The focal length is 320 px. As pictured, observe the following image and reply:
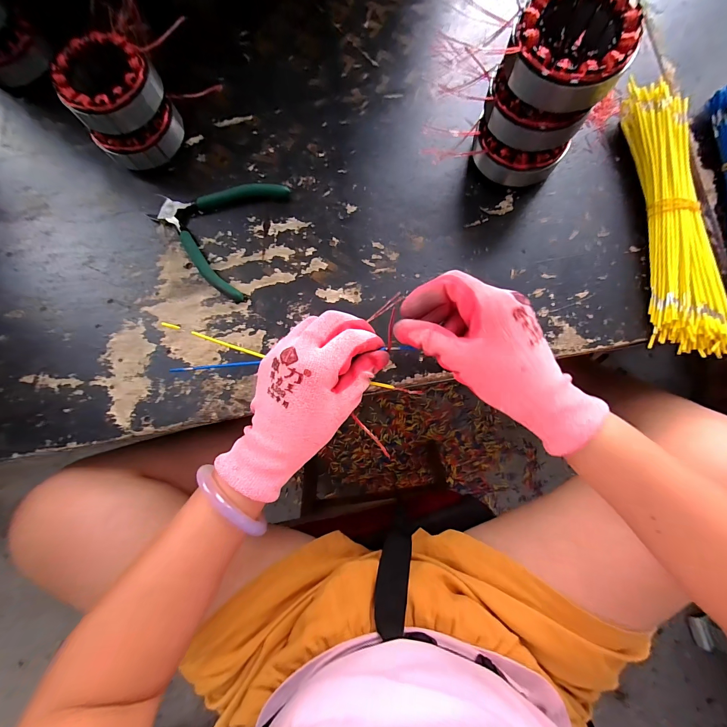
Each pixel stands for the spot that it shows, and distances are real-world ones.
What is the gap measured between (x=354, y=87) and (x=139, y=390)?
40.5 cm

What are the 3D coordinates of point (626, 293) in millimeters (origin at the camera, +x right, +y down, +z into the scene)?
(258, -68, 319)

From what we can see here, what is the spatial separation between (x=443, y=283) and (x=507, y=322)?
5.3 cm

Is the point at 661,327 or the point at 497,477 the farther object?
the point at 497,477

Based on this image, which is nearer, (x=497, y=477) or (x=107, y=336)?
(x=107, y=336)

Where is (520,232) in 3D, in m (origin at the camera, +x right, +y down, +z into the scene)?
(0.161, -0.135, 0.333)

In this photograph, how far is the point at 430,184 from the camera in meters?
0.349

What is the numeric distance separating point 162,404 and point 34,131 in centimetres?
36.7

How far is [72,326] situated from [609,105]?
2.009ft

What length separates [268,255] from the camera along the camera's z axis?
0.344 meters

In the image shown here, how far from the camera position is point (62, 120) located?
0.379 meters

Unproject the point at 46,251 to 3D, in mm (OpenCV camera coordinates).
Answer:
(-345, -122, 354)

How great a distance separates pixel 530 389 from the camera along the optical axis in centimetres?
20.8

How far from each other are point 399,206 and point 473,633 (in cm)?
43.1

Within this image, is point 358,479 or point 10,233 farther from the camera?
point 358,479

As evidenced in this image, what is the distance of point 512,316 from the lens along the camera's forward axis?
0.211 metres

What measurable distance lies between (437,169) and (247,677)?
566 mm

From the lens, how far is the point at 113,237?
1.165ft

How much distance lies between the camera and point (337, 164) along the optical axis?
1.170ft

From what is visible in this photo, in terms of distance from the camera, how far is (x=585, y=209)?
0.332 meters

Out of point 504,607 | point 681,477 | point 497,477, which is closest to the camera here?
point 681,477

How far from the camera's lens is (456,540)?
40.6cm

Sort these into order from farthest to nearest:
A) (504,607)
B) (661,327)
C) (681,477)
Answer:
(504,607), (661,327), (681,477)
